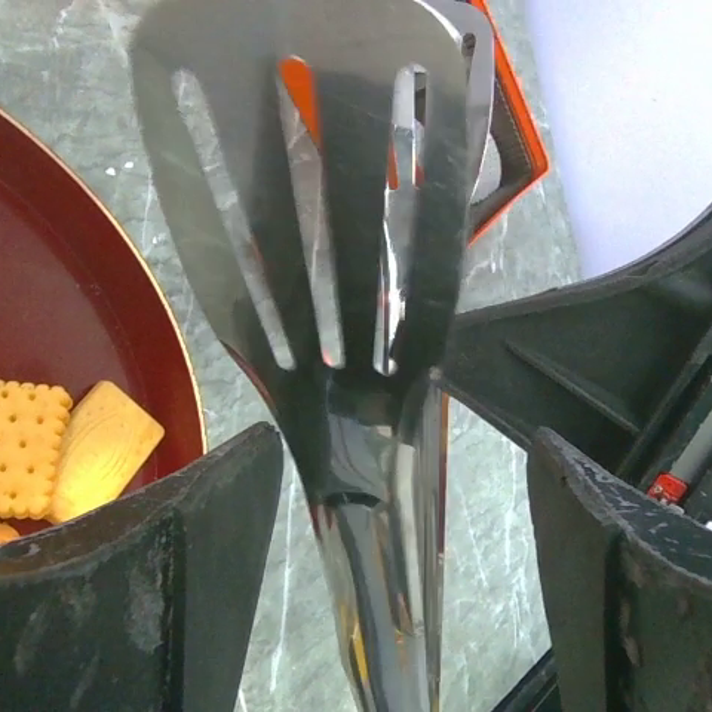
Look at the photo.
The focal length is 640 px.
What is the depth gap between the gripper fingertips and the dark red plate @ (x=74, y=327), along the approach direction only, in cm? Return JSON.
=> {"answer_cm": 9.6}
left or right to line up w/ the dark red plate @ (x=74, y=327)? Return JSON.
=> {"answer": "left"}
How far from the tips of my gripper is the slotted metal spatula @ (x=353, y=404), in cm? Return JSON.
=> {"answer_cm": 3.5}
